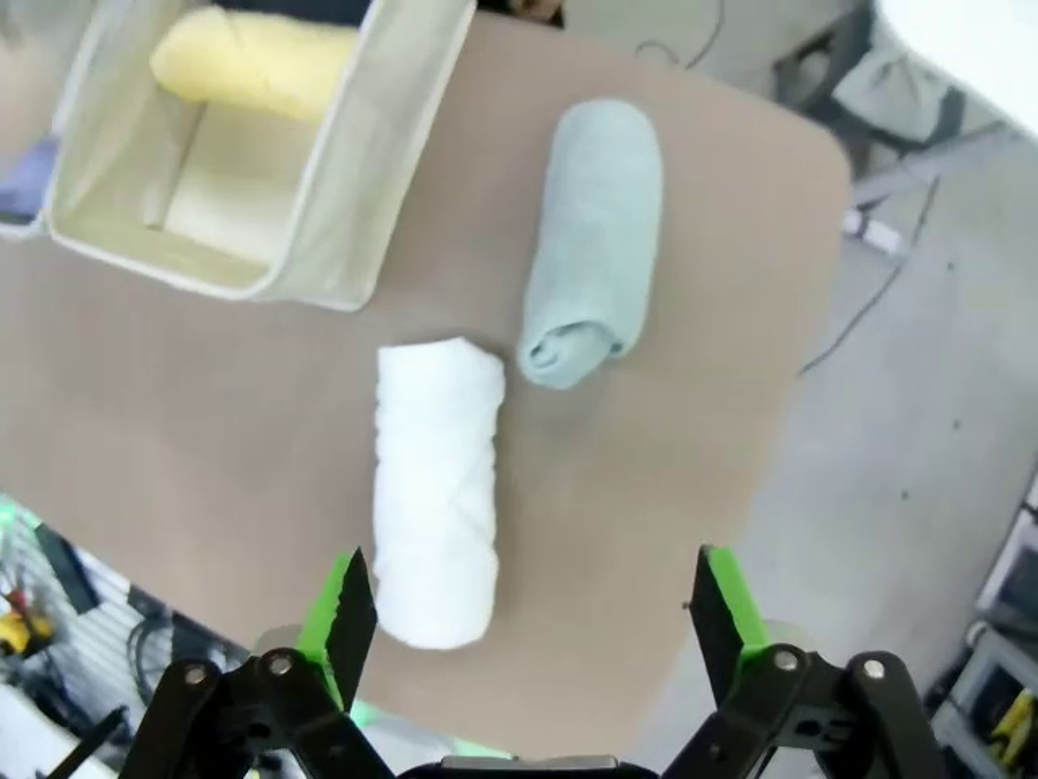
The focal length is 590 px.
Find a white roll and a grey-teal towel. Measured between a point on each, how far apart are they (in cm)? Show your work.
White roll: at (441, 390), depth: about 35.3 cm
Grey-teal towel: at (592, 163), depth: about 33.0 cm
Offset in the image plane: about 16.3 cm
Depth offset = 35.3 - 33.0 = 2.3 cm
Straight-line distance = sqrt(offset in the image plane^2 + depth offset^2) = sqrt(16.3^2 + 2.3^2) = 16.5 cm
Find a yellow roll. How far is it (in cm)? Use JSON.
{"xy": [235, 57], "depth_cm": 33.4}
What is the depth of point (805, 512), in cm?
133.0
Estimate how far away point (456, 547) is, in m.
0.373
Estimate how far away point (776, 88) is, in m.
1.185
